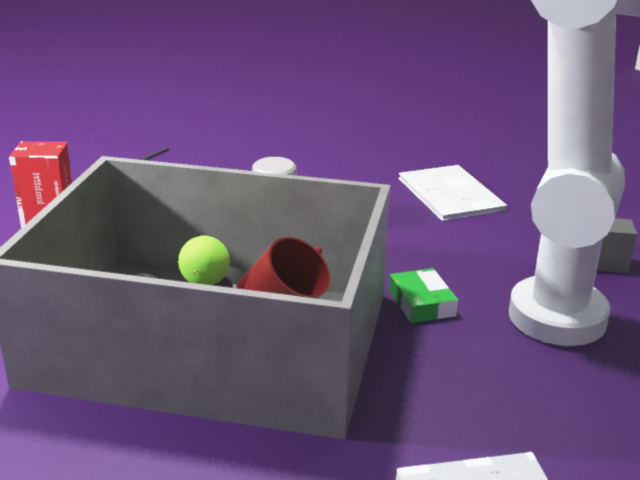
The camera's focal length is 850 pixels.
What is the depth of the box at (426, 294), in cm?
112.3
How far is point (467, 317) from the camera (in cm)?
114.2
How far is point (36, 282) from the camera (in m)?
0.913
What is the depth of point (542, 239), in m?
1.077
